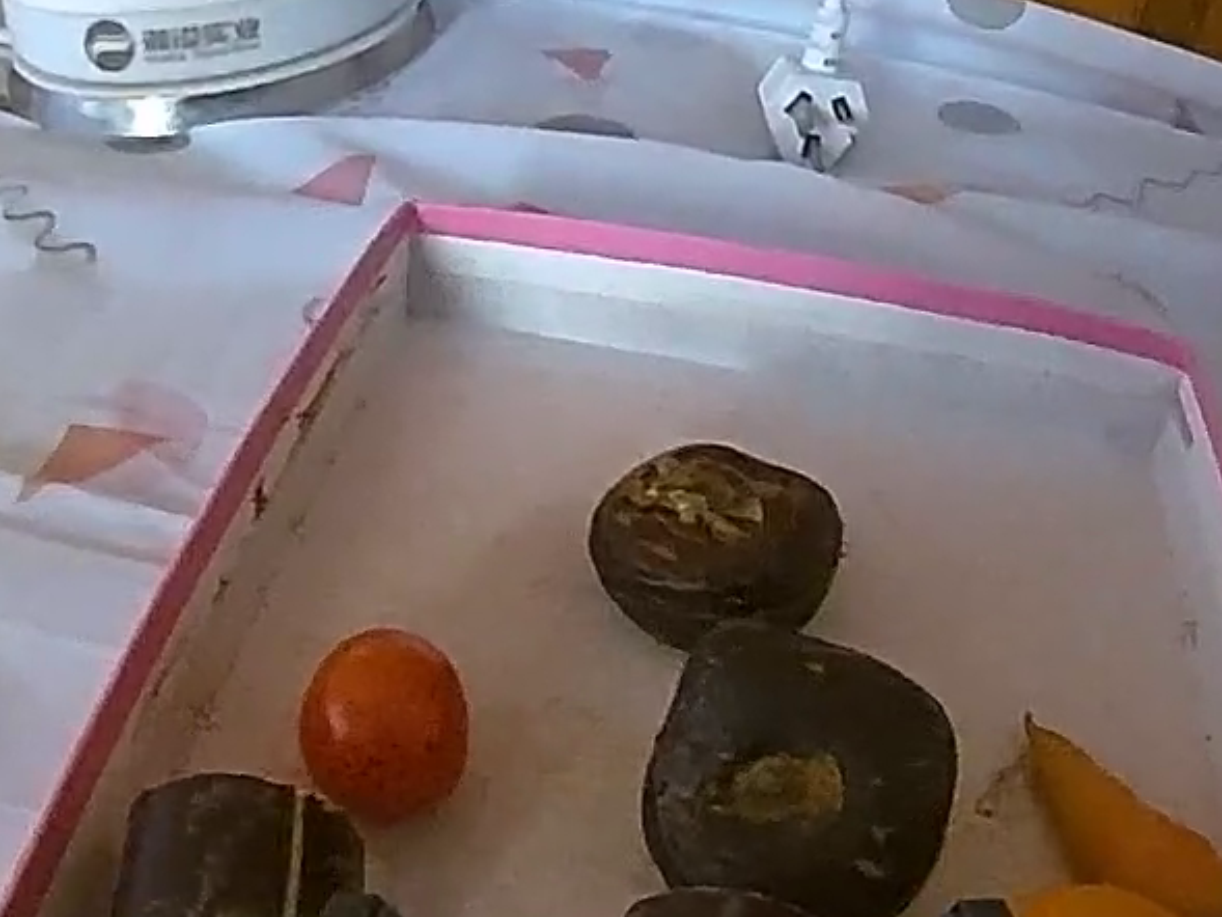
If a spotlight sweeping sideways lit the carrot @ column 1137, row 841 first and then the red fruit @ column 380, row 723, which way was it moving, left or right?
Left.
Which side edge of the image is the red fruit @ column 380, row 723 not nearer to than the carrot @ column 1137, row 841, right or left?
Right.
